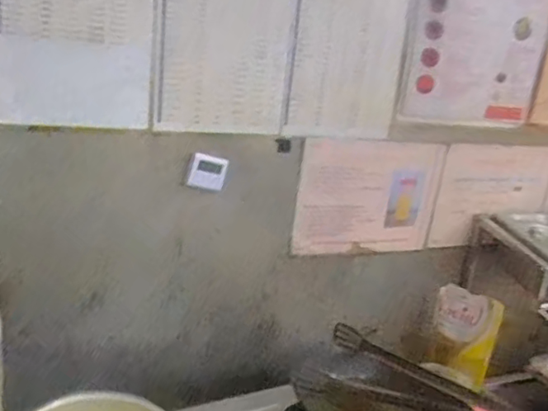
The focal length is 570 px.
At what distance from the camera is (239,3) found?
2.943 feet

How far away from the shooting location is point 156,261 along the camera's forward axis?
0.92 meters

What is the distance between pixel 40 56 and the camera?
786mm

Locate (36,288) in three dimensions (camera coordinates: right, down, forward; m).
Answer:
(-0.353, 0.123, 0.835)

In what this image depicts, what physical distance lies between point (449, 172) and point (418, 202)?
94mm

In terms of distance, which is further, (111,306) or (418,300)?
(418,300)

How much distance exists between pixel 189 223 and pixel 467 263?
24.49 inches

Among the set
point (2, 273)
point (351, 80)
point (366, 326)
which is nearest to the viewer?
point (2, 273)

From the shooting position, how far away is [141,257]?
0.91 m

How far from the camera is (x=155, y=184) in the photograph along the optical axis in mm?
884

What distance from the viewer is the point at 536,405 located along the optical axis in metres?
1.22

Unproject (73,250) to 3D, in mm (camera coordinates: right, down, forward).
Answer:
(-304, 68, 853)

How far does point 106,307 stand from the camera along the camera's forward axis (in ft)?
2.92

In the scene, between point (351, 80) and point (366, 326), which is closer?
point (351, 80)

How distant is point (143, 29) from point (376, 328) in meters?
0.71

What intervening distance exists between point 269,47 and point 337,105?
0.16 meters

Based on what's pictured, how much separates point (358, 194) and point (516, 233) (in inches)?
15.90

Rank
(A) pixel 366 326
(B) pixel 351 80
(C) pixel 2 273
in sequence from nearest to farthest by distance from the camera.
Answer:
(C) pixel 2 273 < (B) pixel 351 80 < (A) pixel 366 326

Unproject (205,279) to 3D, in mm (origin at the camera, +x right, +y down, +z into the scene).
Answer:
(-116, 126, 969)

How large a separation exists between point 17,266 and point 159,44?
0.39m

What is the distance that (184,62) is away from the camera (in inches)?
34.27

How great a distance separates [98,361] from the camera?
88.9cm
